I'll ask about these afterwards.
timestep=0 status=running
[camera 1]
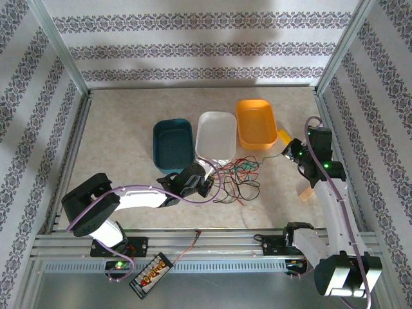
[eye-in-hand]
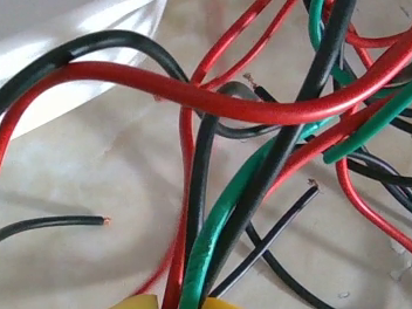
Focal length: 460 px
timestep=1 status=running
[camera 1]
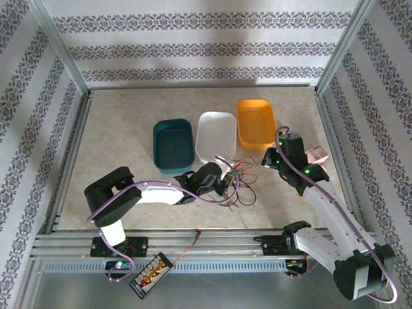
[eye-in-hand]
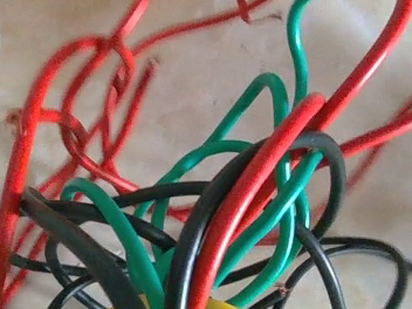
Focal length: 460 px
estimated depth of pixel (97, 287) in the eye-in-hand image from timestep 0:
0.150m
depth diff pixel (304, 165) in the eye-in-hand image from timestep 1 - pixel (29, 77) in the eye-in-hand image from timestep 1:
-0.089m
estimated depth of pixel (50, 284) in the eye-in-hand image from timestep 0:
0.147m
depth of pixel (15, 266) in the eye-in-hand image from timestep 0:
0.147m
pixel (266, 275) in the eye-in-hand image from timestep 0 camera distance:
0.164m
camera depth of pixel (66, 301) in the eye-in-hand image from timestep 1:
0.144m
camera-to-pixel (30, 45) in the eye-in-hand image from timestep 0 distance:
0.109m
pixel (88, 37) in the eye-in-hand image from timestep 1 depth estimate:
0.207m
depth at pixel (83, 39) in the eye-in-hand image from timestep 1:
0.198m
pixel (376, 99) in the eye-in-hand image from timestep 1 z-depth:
0.230m
